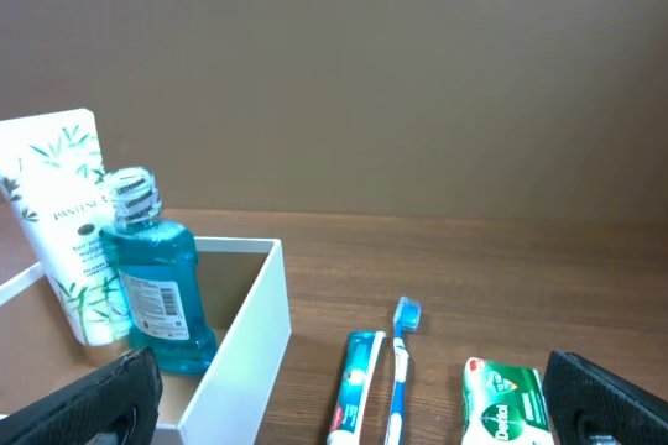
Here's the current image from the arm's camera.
fingertip-to-white Pantene tube at (40,153) distance (cm) = 30.1
fingertip-to-blue Listerine mouthwash bottle at (147,241) distance (cm) = 24.1
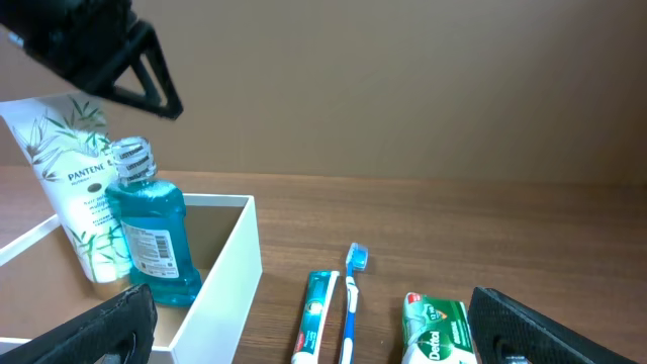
fingertip-to-blue Listerine mouthwash bottle at (145,197) distance (cm) = 24.2
fingertip-to-white Pantene tube at (57,125) distance (cm) = 30.2
